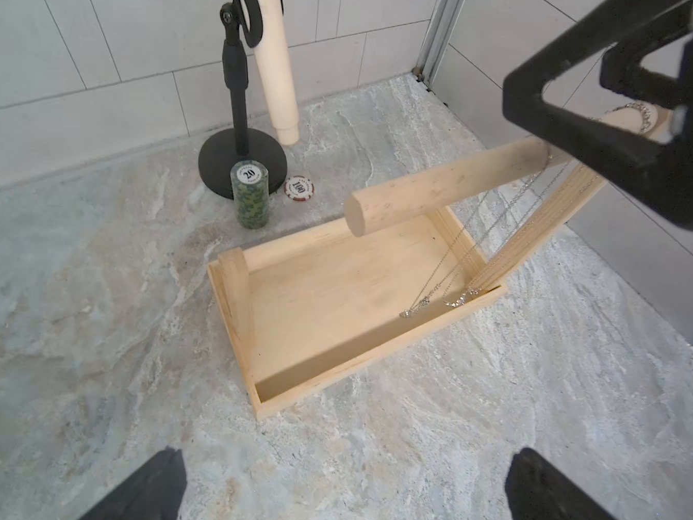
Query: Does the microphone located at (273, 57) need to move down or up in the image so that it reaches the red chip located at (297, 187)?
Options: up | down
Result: down
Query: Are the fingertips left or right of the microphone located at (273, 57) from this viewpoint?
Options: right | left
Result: right
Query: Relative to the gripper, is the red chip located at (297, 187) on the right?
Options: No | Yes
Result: No
